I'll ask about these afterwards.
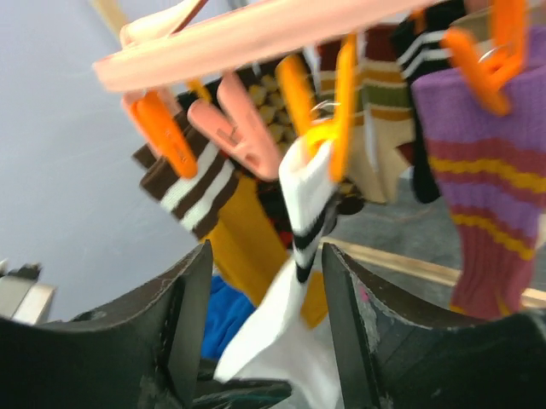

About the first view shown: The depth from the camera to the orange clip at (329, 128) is 14.3 centimetres.
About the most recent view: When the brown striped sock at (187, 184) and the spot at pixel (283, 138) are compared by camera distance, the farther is the spot at pixel (283, 138).
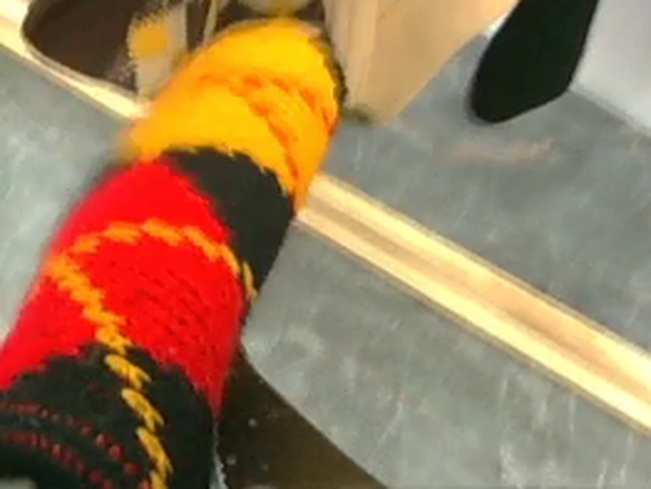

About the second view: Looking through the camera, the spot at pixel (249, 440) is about 9.1 centimetres away.
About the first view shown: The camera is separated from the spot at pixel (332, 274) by 12.7 centimetres.
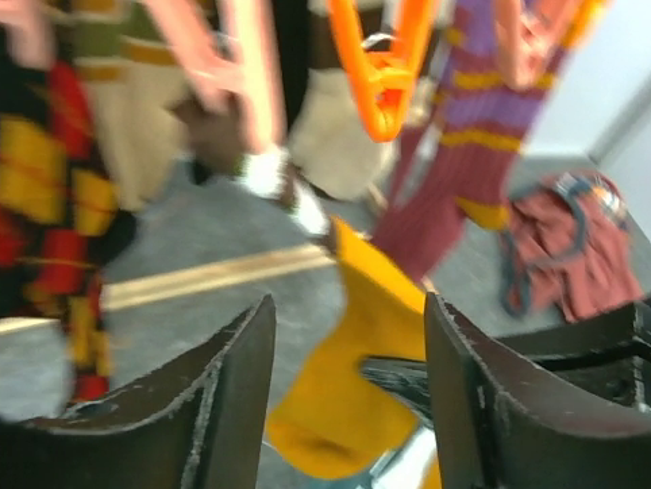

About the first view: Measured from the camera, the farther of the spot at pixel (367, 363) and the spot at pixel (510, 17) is the spot at pixel (510, 17).
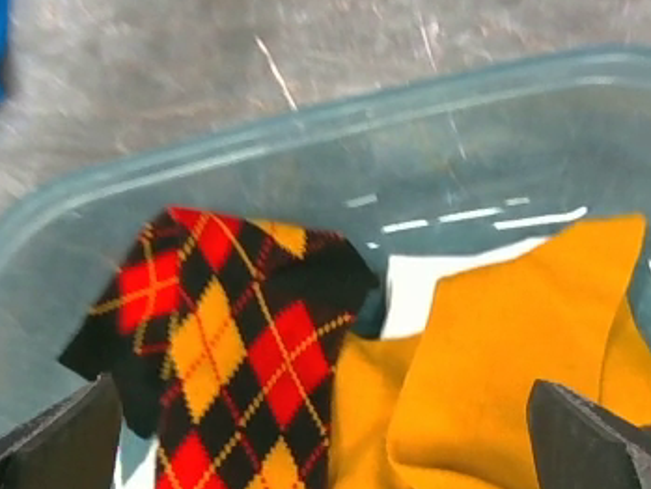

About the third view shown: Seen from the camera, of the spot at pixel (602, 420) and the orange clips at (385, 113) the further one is the orange clips at (385, 113).
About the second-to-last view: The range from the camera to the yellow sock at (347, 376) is 26.5 centimetres.
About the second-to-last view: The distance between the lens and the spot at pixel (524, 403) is 7.5 centimetres.
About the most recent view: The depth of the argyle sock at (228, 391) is 31.2 centimetres.
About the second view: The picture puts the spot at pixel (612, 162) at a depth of 63.5 centimetres.
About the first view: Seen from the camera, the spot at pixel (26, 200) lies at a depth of 54.3 centimetres.
